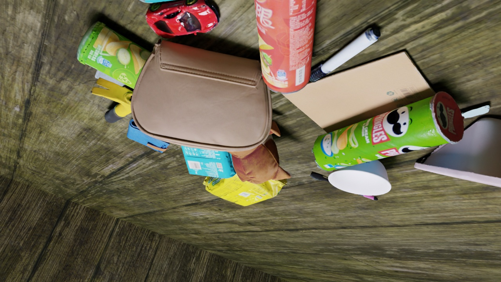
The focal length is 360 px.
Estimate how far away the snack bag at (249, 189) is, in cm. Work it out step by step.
Edge pixels: (203, 182), (280, 191)
Actual size across the line of sight: about 21.2 cm
Size in pixels = sqrt((280 - 203)^2 + (191 - 182)^2) = 78 px
Depth = focal length * actual size / size in pixels = 360 * 21.2 / 78 = 97.8 cm
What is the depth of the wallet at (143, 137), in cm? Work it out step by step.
Edge pixels: (128, 125), (166, 150)
Actual size across the line of sight: about 11.0 cm
Size in pixels = sqrt((166 - 128)^2 + (150 - 125)^2) = 45 px
Depth = focal length * actual size / size in pixels = 360 * 11.0 / 45 = 88.0 cm
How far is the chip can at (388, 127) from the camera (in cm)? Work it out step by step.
Edge pixels: (317, 165), (461, 112)
Actual size across the line of sight: about 24.3 cm
Size in pixels = sqrt((461 - 317)^2 + (165 - 112)^2) = 153 px
Depth = focal length * actual size / size in pixels = 360 * 24.3 / 153 = 57.2 cm
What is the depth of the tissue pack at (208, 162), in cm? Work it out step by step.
Edge pixels: (181, 146), (235, 174)
Actual size across the line of sight: about 14.2 cm
Size in pixels = sqrt((235 - 181)^2 + (174 - 146)^2) = 61 px
Depth = focal length * actual size / size in pixels = 360 * 14.2 / 61 = 83.8 cm
